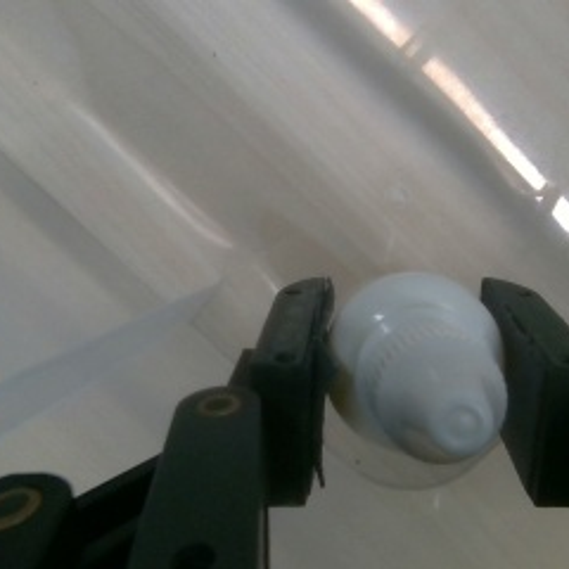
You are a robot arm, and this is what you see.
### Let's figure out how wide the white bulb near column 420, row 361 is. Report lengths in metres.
0.026 m

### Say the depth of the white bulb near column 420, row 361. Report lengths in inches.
2.8 in

